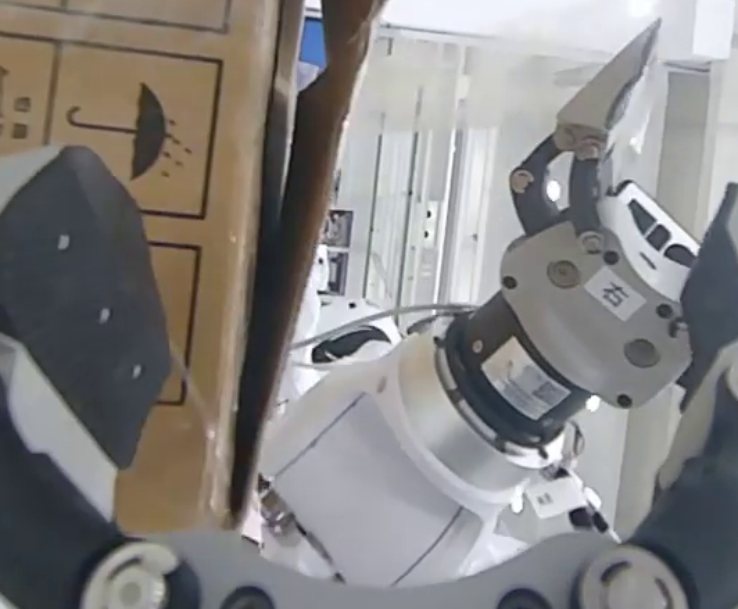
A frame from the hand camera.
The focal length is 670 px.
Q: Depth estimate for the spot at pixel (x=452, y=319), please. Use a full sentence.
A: The distance from the camera to the spot at pixel (x=452, y=319) is 29.3 cm.
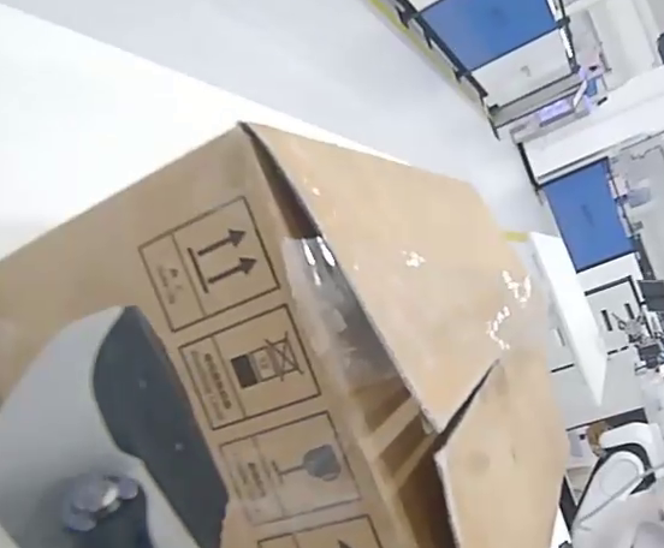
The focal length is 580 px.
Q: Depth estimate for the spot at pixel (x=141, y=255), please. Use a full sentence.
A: The distance from the camera to the spot at pixel (x=141, y=255) is 21.8 cm.
